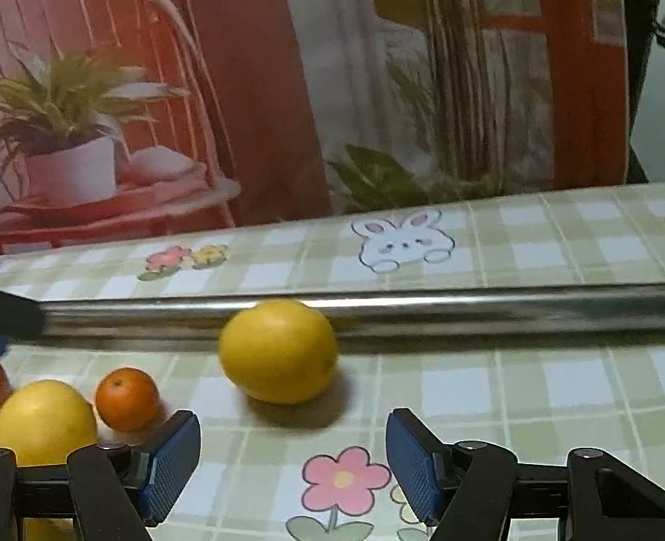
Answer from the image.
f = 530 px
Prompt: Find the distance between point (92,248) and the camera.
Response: Approx. 19.8 inches

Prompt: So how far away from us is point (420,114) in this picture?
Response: Approx. 23.5 inches

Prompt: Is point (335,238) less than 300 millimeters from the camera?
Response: No

